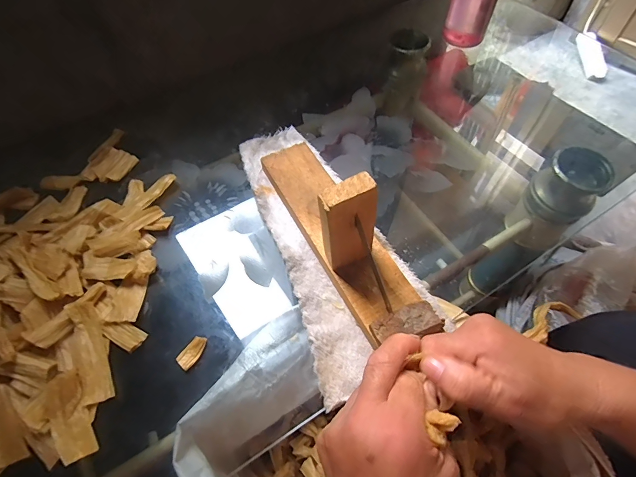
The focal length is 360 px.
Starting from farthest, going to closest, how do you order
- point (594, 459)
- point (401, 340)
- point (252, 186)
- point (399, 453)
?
point (252, 186)
point (594, 459)
point (401, 340)
point (399, 453)

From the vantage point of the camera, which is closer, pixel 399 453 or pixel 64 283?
pixel 399 453

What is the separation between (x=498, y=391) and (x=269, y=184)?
31.0cm

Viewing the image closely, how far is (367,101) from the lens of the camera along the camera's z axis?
0.518m

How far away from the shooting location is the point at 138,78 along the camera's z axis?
1.632ft

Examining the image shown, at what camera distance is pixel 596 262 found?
58.6 centimetres

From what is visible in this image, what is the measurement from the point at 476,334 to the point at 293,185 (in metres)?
0.242

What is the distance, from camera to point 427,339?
10.43 inches

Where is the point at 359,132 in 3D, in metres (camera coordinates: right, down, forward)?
(0.056, -0.141, 0.482)

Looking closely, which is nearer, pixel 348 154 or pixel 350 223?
pixel 350 223

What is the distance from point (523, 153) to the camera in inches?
31.30

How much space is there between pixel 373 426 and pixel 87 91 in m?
0.514

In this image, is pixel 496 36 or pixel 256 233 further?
pixel 496 36

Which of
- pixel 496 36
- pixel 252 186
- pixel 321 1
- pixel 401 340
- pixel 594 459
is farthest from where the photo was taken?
pixel 496 36

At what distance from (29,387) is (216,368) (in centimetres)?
15.1

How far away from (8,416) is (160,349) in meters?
0.119

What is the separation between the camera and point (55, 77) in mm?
443

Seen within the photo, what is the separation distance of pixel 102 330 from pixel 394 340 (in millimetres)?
264

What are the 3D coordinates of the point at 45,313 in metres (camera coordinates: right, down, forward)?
(-0.251, 0.069, 0.334)

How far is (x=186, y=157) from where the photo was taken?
47.0 centimetres

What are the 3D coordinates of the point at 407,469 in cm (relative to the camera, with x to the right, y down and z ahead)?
(4.6, 11.8, 18.5)

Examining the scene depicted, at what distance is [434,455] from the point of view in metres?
0.199

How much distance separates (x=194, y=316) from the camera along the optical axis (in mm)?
348
